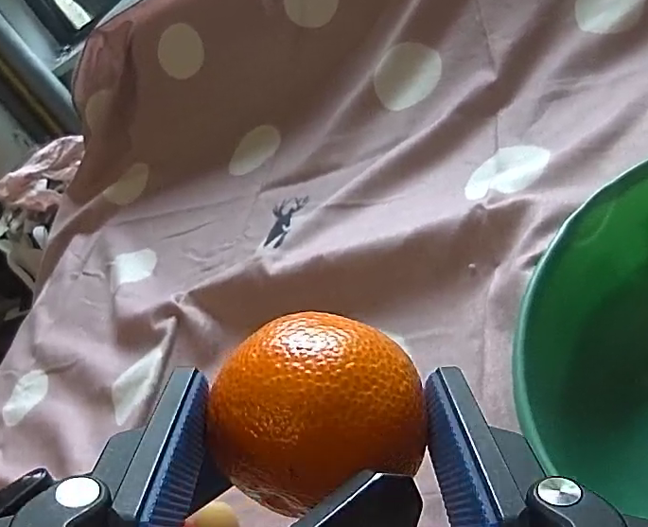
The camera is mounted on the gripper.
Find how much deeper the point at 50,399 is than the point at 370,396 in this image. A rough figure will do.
Around 0.41 metres deeper.

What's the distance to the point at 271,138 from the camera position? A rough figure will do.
About 0.63 metres.

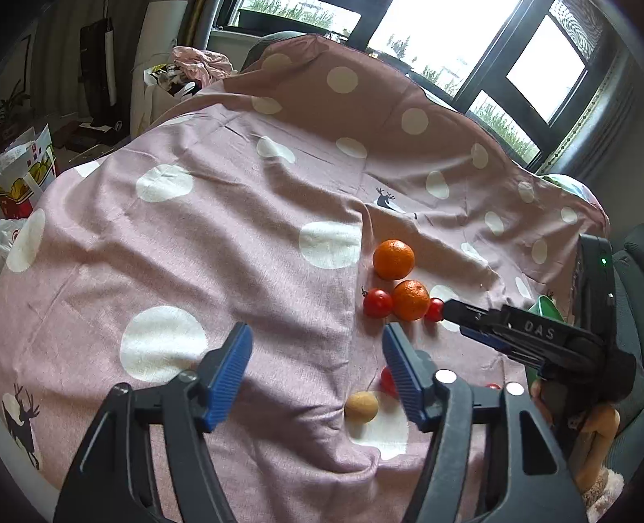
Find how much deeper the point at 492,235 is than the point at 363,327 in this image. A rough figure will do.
Around 0.27 metres deeper.

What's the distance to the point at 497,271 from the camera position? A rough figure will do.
About 0.43 metres.

